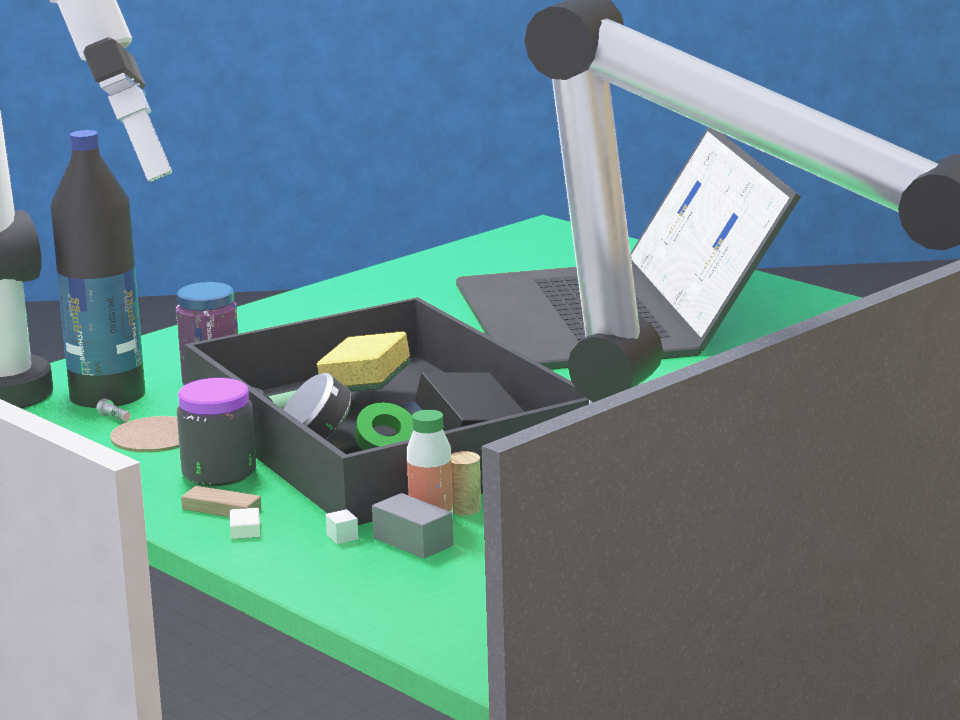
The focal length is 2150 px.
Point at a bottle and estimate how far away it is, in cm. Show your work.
Location: (430, 461)
Edges: (427, 410), (430, 503)
Size in the image = sqrt((430 - 427)^2 + (503 - 410)^2) = 93 px
True size: about 9.2 cm
Distance = focal length * true size / size in the image = 2150 * 9.2 / 93 = 212.7 cm
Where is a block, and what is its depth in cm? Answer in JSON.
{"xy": [342, 526], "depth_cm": 209.0}
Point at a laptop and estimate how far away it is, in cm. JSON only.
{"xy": [667, 260], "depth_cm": 276.1}
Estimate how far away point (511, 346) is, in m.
2.581
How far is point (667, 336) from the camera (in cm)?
259.7
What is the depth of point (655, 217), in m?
2.860
